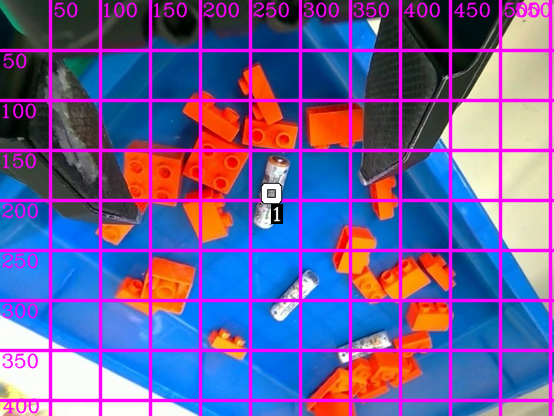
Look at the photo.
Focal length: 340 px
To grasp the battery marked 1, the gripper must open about 0.5 in.
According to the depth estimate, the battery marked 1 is 8.1 in from the camera.
